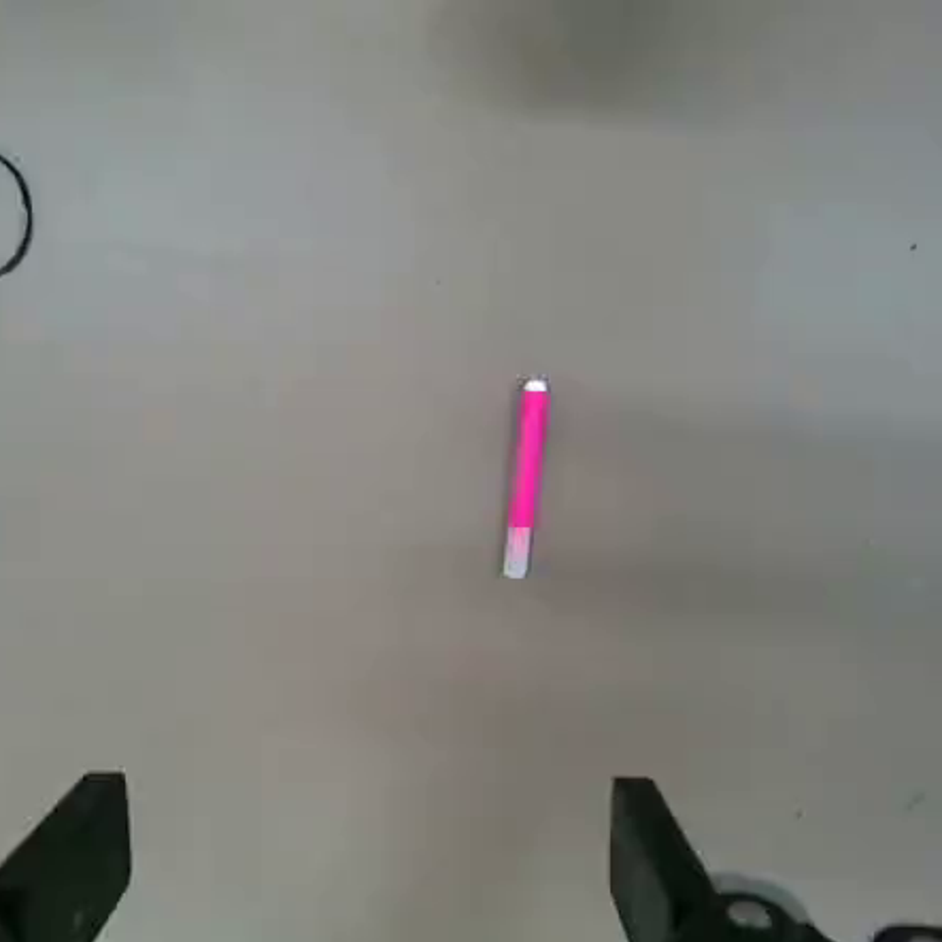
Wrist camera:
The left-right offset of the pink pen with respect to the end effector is 0.072 m to the right.
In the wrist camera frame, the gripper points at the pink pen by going up.
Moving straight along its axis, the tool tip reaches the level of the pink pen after 0.397 m.
